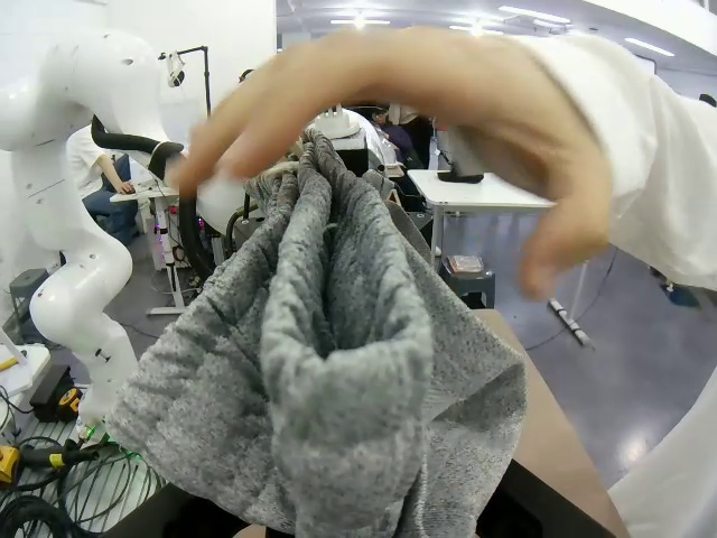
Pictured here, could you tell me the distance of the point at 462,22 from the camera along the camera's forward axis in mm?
4964

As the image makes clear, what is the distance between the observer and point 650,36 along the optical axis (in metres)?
3.538

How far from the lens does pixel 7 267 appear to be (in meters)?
1.984

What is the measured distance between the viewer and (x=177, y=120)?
7.452 feet

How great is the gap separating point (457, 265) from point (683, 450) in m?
1.826

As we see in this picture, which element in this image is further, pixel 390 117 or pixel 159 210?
pixel 390 117

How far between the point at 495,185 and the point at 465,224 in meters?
1.983

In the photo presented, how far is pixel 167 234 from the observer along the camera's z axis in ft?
7.363

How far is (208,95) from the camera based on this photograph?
7.124 ft

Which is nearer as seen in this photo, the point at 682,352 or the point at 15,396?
the point at 15,396

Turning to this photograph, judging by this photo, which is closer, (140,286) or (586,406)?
(586,406)

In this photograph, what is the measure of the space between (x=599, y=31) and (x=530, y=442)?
19.252 feet

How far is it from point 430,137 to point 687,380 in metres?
3.221

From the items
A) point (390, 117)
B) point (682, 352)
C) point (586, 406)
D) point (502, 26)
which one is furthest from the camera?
point (502, 26)

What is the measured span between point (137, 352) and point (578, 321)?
8.795 feet

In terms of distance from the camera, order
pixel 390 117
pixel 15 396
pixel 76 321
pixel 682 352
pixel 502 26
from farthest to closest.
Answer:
pixel 502 26 → pixel 390 117 → pixel 682 352 → pixel 15 396 → pixel 76 321

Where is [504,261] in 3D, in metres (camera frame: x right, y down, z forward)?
(1.175, -0.155, 3.140)

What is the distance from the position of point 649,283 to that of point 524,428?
3.013 meters

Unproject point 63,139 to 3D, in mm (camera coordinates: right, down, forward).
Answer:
(-498, -238, 527)

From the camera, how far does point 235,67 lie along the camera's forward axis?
329.4cm

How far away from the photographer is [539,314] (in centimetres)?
244.5

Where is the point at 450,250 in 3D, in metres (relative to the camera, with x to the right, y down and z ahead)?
(0.771, -0.255, 3.352)

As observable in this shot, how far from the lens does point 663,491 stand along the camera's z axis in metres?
0.345
